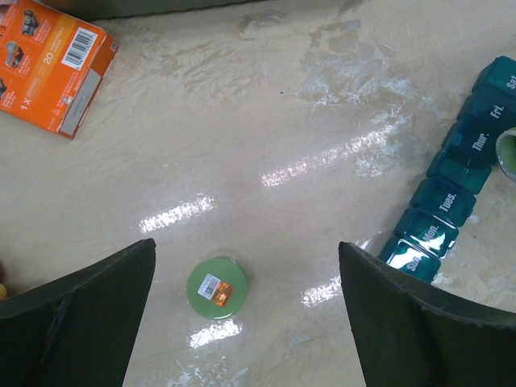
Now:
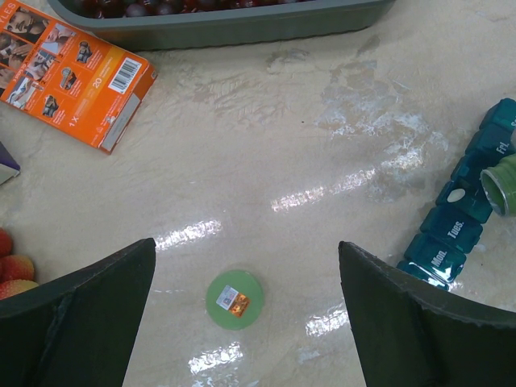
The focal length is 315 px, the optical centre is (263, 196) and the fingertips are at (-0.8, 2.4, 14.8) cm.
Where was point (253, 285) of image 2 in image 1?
[236, 272]
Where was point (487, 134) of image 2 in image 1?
[480, 97]
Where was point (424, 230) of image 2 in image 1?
[415, 205]
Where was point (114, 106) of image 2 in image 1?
[71, 85]
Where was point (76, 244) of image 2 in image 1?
[44, 239]
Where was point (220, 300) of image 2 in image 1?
[202, 289]
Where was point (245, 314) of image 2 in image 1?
[229, 302]
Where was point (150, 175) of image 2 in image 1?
[119, 159]
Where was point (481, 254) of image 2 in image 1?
[474, 225]
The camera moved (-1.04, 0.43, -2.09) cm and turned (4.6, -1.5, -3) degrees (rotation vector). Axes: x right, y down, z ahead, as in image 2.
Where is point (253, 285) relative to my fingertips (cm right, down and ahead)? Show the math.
Same point in image 1: (236, 272)
Lens distortion: small
Without the rotation = (236, 272) rotated by (-4.6, 1.5, 3) degrees = (239, 298)
Shift in x = 239 − 253 = -14 px
Pixels from centre = 239 − 263 = -24 px
Depth = (focal length × move right − pixels from centre × move ahead) / shift = (315 × (-1.04) − (-24) × (-2.09)) / (-14) = (-327.6 − 50.16) / (-14) = -377.76 / (-14) = 27.0 cm
Right of the camera = (x − centre x) × depth / focal length = (253 − 263) × 27.0 / 315 = -0.9 cm
Down from the camera = (y − centre y) × depth / focal length = (285 − 196) × 27.0 / 315 = 7.6 cm
From the fingertips = (right, down, depth) − fingertips = (-0.9, 7.6, 27.0) − (-0.8, 2.4, 14.8) = (-0.1, 5.2, 12.2) cm
Between the fingers? no
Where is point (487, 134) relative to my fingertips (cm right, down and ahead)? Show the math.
Same point in image 1: (480, 97)
Lens distortion: small
Without the rotation = (480, 97) rotated by (-4.6, 1.5, 3) degrees = (492, 134)
Shift in x = 492 − 487 = 5 px, too small to triangulate
Estimated depth ≈ 27.3 cm
Right of the camera ≈ 19.7 cm
Down from the camera ≈ -5.4 cm
From the fingertips = (right, down, depth) − fingertips = (19.7, -5.4, 27.3) − (-0.8, 2.4, 14.8) = (20.5, -7.8, 12.5) cm
Between the fingers? no
